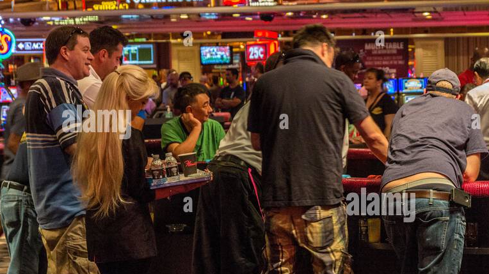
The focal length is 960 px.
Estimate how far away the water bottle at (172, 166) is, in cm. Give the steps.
Opposite edges: (170, 152), (172, 176)
True size ≈ 11.1 cm
Size in pixels = sqrt((172 - 170)^2 + (176 - 152)^2) = 24 px
Depth = focal length * true size / size in pixels = 960 * 11.1 / 24 = 444.0 cm
